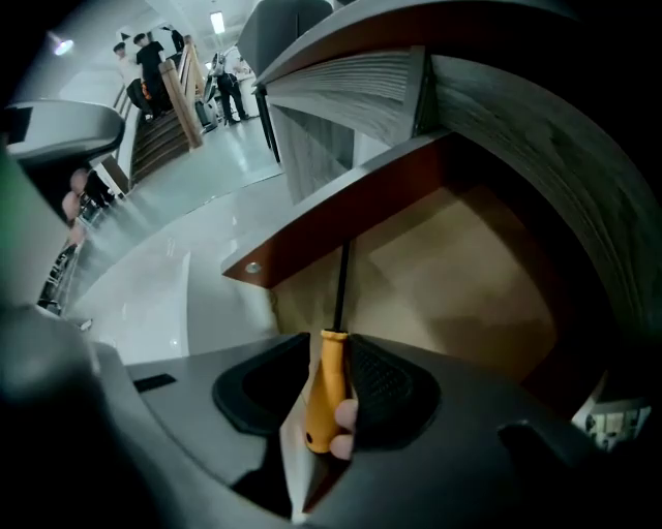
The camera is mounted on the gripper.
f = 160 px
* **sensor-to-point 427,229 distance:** 11.2 cm
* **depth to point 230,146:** 114.7 cm
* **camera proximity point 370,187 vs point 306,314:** point 370,187
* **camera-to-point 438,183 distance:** 11.1 cm
